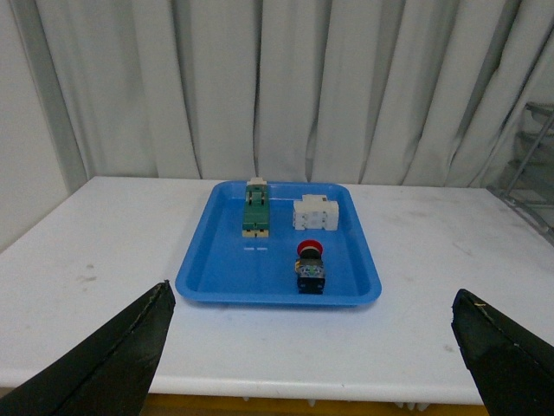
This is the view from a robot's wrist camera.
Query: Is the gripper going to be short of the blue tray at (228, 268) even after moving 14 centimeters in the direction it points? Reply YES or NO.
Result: YES.
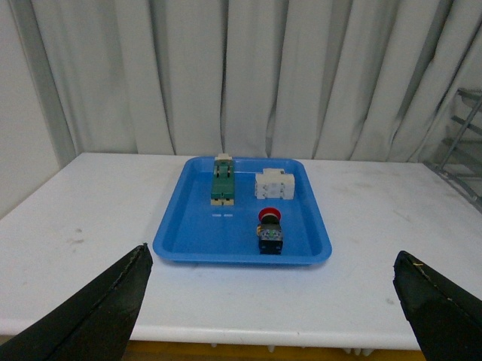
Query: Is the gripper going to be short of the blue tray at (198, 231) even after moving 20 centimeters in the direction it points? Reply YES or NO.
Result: YES.
